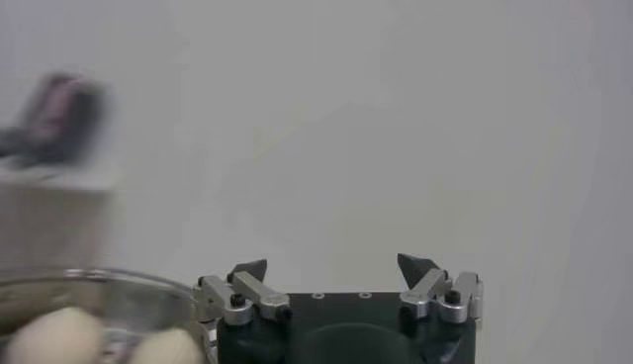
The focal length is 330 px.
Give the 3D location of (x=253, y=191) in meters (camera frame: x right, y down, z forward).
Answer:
(-0.135, 0.007, 0.675)

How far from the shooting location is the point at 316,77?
0.664 m

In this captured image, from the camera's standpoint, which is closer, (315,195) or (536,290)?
(536,290)

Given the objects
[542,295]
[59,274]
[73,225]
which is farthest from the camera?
[73,225]

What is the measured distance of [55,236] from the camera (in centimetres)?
95.5

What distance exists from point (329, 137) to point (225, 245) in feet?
1.023

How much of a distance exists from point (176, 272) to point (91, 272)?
1.178ft

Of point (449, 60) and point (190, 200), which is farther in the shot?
point (190, 200)

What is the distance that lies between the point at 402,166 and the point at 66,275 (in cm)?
49.7

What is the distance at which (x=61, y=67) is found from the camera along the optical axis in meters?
1.085

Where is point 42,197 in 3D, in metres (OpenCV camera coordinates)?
(-0.874, 0.029, 1.017)

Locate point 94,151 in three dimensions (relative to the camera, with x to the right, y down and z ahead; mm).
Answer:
(-661, -107, 950)

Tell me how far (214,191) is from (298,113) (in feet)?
0.836

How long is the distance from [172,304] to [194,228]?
337mm

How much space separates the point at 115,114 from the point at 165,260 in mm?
485

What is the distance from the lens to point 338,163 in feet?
1.980

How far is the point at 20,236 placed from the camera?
1026mm

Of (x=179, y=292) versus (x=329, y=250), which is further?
(x=329, y=250)

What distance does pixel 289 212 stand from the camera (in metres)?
0.628

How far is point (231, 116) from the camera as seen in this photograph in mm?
740

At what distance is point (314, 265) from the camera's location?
585mm

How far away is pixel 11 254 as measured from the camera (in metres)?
1.029

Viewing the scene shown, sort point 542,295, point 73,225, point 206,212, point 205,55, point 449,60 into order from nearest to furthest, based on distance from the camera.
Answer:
point 542,295
point 449,60
point 206,212
point 205,55
point 73,225
